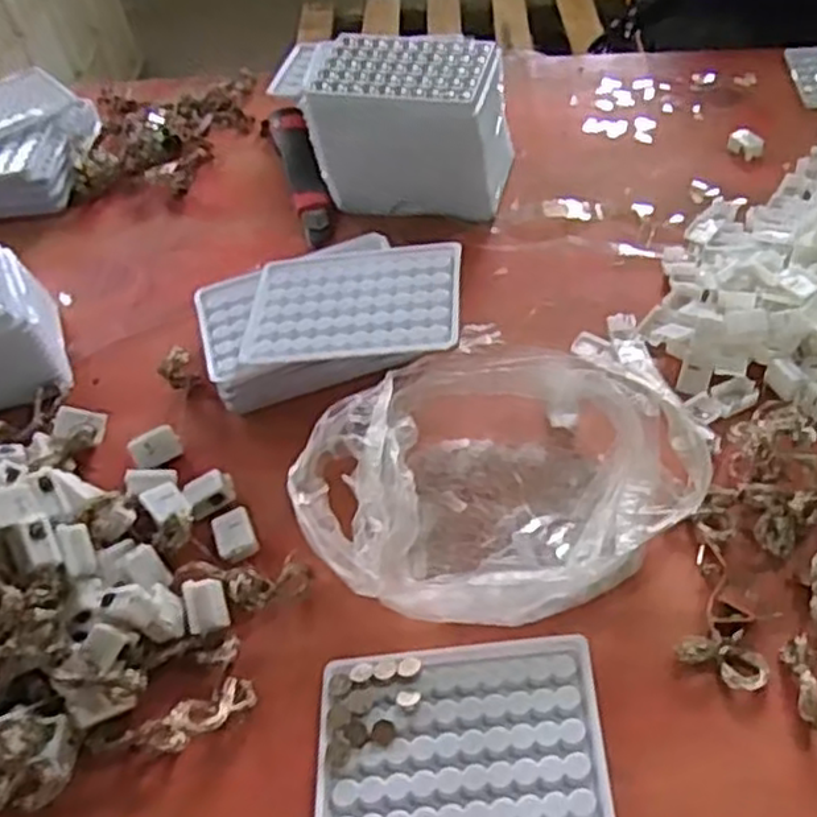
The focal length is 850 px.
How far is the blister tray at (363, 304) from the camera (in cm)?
52.8
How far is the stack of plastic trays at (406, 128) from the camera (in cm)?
64.7
